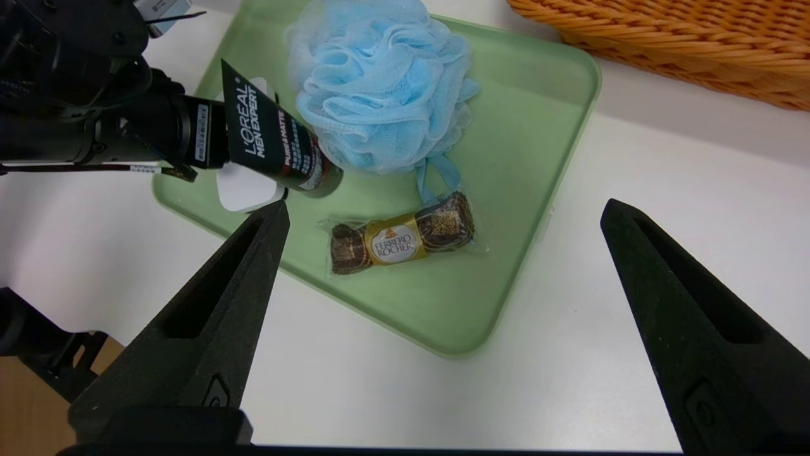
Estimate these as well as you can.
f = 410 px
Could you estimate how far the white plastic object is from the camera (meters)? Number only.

0.371

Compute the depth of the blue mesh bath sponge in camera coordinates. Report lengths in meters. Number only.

0.274

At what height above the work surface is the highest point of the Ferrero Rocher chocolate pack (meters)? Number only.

0.043

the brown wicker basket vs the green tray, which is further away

green tray

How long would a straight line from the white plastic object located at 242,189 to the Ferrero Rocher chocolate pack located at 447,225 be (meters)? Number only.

0.194

